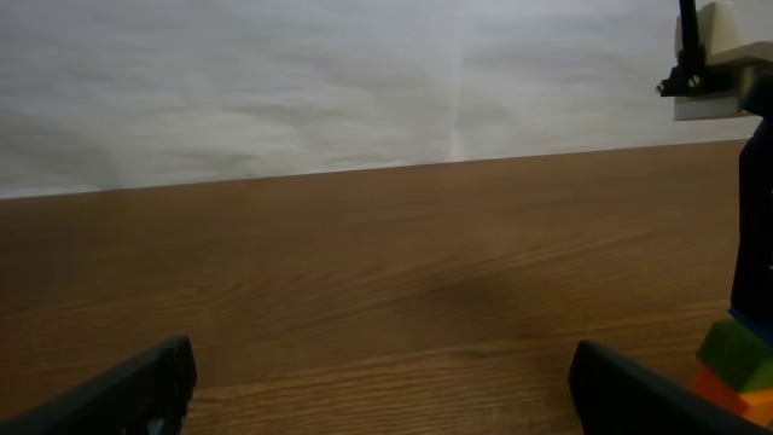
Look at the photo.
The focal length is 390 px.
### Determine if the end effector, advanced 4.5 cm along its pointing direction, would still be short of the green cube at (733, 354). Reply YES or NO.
YES.

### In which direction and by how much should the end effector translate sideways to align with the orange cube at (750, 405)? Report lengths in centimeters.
19.6 cm to the right.

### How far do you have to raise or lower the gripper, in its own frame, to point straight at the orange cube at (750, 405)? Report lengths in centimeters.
10.7 cm down.

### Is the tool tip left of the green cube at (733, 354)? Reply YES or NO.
YES.

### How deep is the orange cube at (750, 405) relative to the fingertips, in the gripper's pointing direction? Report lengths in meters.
0.077 m.

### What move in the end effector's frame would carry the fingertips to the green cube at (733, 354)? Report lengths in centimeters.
19.0 cm to the right, 8.5 cm down, 9.0 cm forward.

